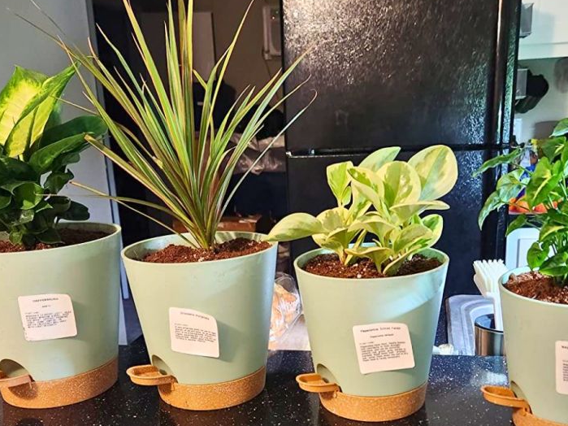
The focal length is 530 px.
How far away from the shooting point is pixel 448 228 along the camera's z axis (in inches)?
68.9

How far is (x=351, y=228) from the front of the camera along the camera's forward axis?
561 millimetres

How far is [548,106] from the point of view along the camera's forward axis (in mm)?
2516

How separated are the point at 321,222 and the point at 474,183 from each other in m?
1.26

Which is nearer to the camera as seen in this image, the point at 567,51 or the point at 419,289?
the point at 419,289

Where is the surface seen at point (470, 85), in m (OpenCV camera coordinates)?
(0.57, -0.39, 1.65)

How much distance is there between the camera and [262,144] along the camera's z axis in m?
3.23

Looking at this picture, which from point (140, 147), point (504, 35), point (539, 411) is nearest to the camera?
point (539, 411)

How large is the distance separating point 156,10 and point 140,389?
354 cm

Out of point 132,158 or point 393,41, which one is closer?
point 132,158

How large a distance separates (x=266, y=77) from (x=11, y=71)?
1853 millimetres

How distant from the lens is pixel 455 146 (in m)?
1.69

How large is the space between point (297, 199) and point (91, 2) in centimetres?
206

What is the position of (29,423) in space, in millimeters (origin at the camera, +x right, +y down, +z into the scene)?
(-310, 257, 644)

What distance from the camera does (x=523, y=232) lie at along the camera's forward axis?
2149 mm

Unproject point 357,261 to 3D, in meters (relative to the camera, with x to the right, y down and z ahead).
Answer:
(0.08, 0.06, 0.61)

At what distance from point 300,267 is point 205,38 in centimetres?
324

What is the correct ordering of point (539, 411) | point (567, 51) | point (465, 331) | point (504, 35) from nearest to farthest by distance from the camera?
point (539, 411)
point (465, 331)
point (504, 35)
point (567, 51)

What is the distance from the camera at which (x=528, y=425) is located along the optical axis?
55cm

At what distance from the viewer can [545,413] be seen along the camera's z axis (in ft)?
1.75

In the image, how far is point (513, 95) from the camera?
65.5 inches

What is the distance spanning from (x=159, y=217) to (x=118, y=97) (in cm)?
369
